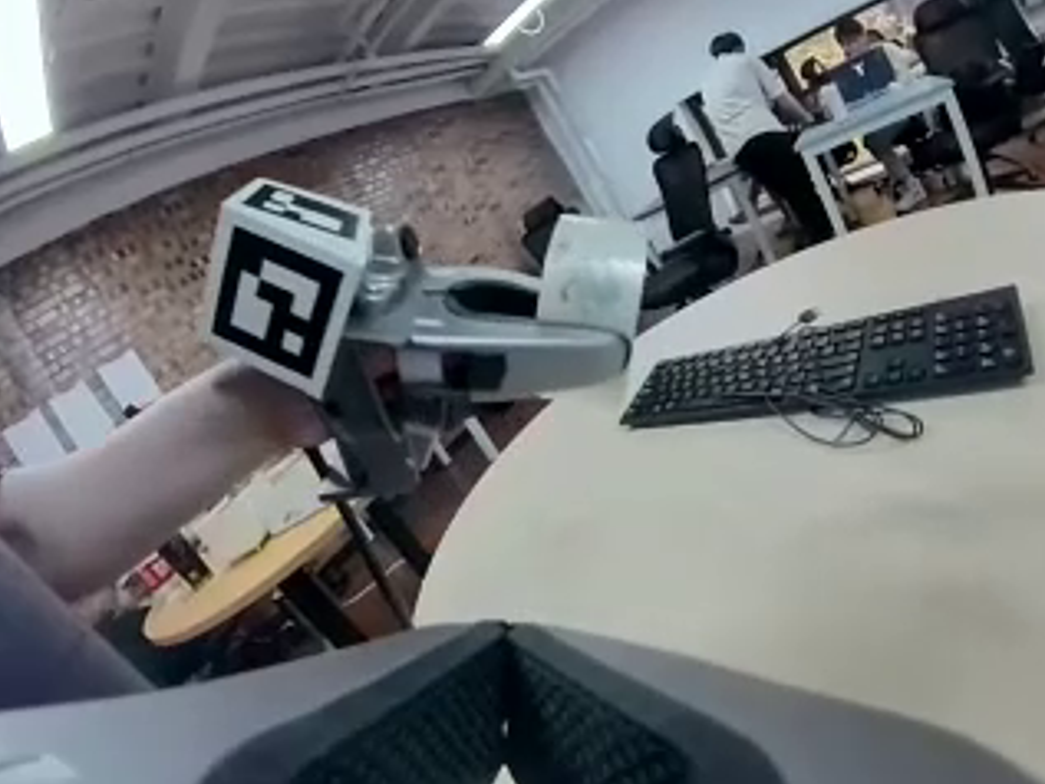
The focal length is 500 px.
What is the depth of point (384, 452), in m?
0.247
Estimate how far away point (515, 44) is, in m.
3.600
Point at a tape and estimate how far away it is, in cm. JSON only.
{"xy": [591, 252], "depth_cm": 23.7}
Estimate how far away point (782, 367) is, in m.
0.479
